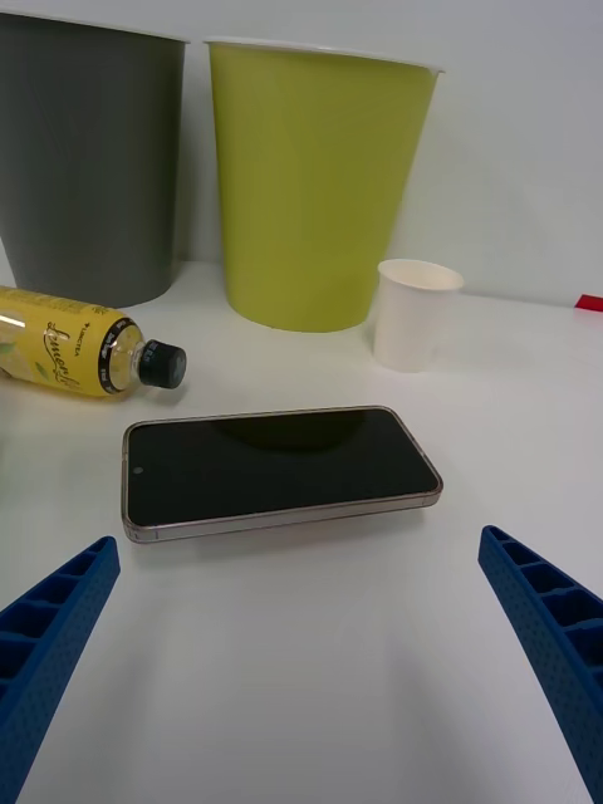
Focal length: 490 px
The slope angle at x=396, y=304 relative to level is 77°.
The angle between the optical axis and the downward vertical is 57°.
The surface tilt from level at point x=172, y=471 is 1°.
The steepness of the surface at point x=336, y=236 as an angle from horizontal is 85°.
